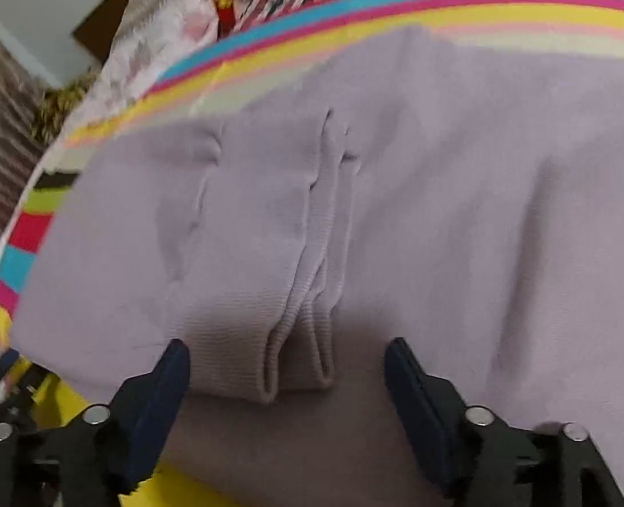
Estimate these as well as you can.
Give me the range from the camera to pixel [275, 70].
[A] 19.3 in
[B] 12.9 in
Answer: [B] 12.9 in
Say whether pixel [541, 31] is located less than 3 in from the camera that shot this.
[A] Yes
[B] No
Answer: [B] No
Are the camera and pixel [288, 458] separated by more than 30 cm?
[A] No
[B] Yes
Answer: [A] No
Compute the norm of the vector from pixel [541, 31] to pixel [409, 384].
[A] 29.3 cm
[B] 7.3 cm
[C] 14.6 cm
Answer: [A] 29.3 cm
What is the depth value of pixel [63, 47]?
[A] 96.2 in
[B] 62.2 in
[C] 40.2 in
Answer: [B] 62.2 in
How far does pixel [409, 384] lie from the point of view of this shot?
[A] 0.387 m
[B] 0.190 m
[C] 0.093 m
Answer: [C] 0.093 m
